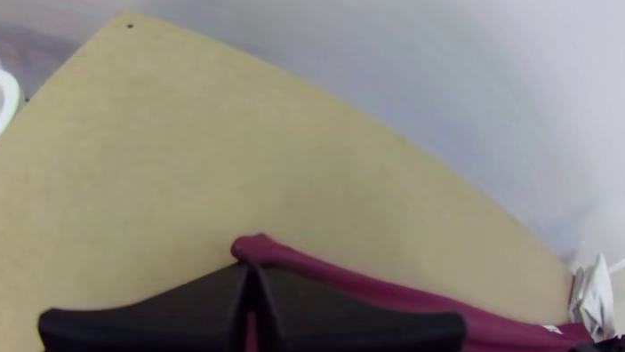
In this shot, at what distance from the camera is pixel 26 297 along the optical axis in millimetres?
107

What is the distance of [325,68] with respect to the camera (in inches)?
14.77

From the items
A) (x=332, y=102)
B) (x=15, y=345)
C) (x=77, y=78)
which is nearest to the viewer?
(x=15, y=345)

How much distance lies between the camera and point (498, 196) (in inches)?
20.11

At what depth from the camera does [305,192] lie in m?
0.24

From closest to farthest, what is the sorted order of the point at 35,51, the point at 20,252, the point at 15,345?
the point at 15,345, the point at 20,252, the point at 35,51

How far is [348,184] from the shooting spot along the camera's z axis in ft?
0.87

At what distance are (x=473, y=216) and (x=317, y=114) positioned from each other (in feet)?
0.77

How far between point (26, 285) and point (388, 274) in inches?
10.31

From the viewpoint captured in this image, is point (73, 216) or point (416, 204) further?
point (416, 204)

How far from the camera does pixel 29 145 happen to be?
0.15 metres

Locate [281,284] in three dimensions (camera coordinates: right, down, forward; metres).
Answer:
(-0.007, 0.028, 0.075)

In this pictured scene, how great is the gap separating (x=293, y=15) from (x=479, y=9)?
21.7 centimetres

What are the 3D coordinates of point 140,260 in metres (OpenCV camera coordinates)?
(-0.100, 0.051, 0.156)

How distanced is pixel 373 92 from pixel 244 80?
191 millimetres

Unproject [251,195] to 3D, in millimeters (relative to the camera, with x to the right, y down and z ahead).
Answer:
(-43, 14, 214)

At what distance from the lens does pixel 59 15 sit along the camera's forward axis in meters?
0.30

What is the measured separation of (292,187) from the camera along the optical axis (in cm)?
23.4

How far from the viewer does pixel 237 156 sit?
225 mm

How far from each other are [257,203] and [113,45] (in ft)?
0.65

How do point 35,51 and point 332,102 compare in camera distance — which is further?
point 35,51

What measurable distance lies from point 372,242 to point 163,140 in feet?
0.60

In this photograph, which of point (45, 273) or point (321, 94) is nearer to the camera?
point (45, 273)
